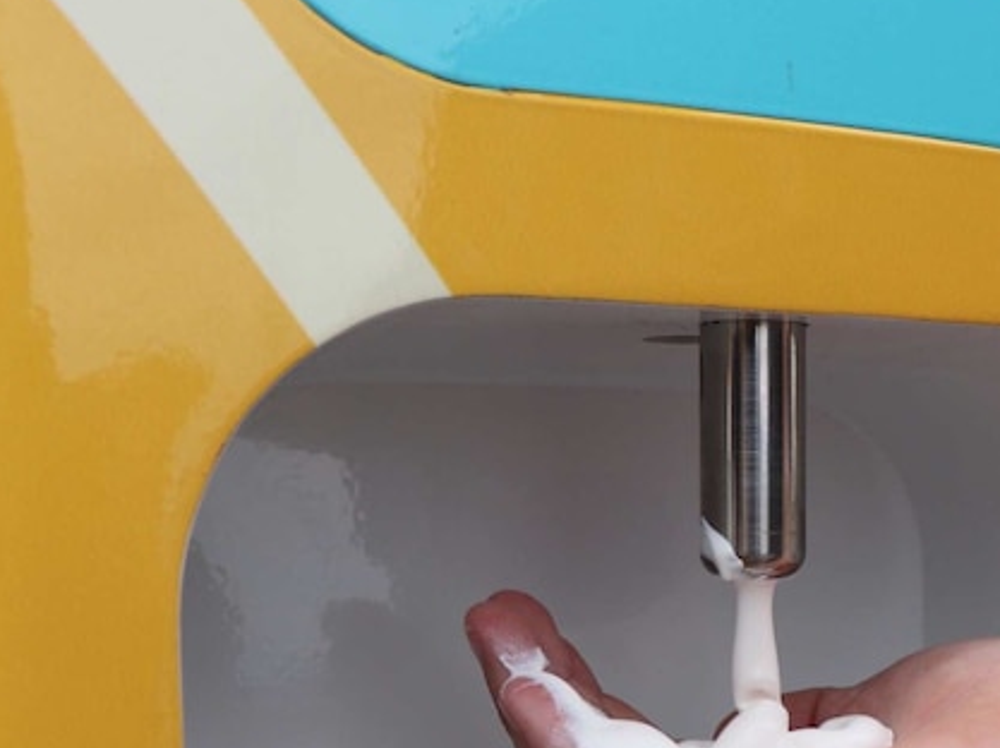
Operator: Do you know how wide the stainless steel nozzle at (x=754, y=439) is, in centimetres? Answer in JSON.
Robot: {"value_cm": 2.7}
Operator: Work out how long the stainless steel nozzle at (x=754, y=439) is. Measure in centimetres. Answer in JSON.
Robot: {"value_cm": 7.3}
